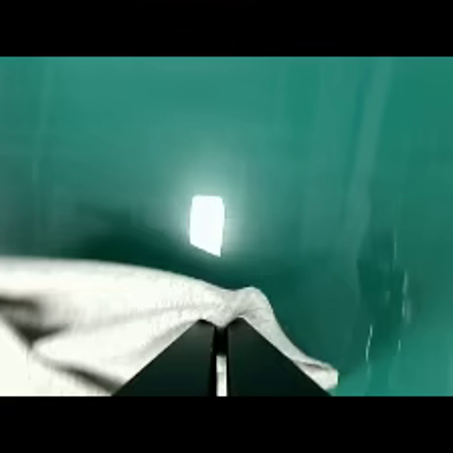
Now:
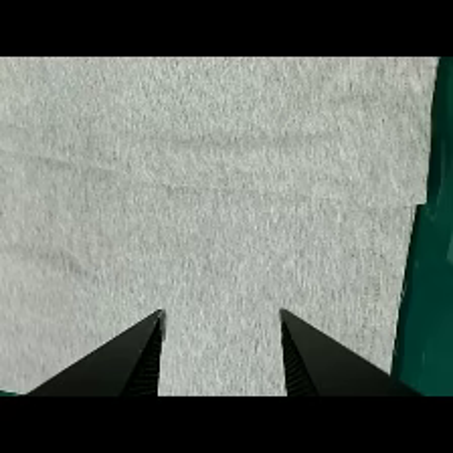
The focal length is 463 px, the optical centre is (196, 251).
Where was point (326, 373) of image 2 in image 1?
on the gripper
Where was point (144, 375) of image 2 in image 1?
on the gripper
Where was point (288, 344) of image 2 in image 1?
on the gripper
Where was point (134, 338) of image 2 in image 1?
on the gripper
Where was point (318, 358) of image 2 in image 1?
on the gripper
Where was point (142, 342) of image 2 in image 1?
on the gripper
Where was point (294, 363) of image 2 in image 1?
on the gripper
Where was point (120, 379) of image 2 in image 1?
on the gripper
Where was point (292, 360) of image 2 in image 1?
on the gripper
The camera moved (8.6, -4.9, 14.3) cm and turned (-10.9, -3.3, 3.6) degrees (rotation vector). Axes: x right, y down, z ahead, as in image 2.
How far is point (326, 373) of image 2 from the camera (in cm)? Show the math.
Match in image 1: it moves with the camera, so can't triangulate
Estimated depth ≈ 11.6 cm
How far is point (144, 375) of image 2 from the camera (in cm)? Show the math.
Match in image 1: it moves with the camera, so can't triangulate
Estimated depth ≈ 14.0 cm
